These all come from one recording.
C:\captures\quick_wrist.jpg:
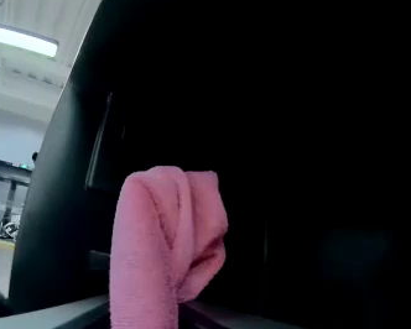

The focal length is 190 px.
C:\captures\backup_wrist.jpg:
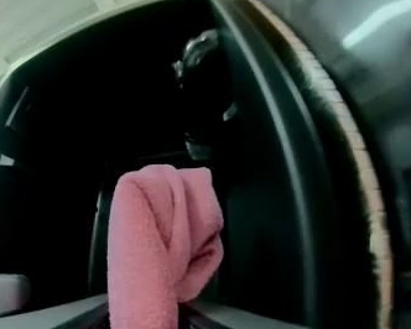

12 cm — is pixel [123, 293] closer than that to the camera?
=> Yes
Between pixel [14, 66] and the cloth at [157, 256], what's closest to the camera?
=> The cloth at [157, 256]
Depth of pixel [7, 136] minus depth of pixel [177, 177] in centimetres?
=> Roughly 7.5 cm
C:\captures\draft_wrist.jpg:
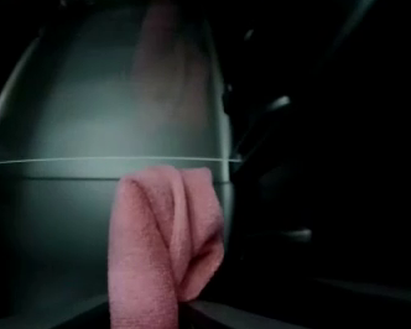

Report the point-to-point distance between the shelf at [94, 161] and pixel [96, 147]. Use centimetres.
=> Roughly 1.4 cm
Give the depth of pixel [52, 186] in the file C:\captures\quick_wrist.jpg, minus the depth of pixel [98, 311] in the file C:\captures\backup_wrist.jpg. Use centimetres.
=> 4.1 cm
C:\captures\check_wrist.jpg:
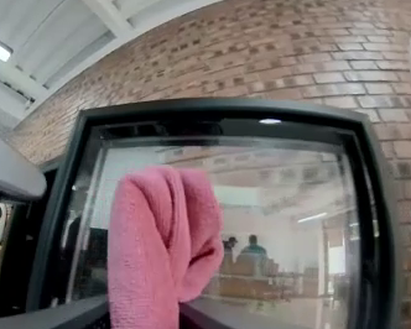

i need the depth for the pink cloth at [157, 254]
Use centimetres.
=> Roughly 7.5 cm
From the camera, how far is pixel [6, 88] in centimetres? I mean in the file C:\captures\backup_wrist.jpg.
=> Roughly 18.3 cm
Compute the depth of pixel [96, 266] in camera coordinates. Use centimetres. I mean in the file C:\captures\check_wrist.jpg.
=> Roughly 14.8 cm
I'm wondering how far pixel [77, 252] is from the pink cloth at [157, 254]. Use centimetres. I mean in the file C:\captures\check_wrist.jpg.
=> Roughly 14.0 cm
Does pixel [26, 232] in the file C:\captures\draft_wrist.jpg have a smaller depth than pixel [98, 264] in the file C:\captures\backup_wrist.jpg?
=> Yes
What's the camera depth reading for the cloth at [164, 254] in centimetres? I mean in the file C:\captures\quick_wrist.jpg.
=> Roughly 7.6 cm
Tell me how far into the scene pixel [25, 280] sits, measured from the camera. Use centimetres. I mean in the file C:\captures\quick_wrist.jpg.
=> Roughly 6.4 cm
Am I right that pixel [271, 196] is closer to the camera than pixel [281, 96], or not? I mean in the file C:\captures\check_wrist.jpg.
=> Yes
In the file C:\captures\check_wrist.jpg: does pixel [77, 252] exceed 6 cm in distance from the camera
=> Yes
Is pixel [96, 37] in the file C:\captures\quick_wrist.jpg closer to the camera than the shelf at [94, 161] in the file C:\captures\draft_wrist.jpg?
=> Yes
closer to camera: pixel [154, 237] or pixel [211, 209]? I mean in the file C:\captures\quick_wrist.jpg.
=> Pixel [154, 237]
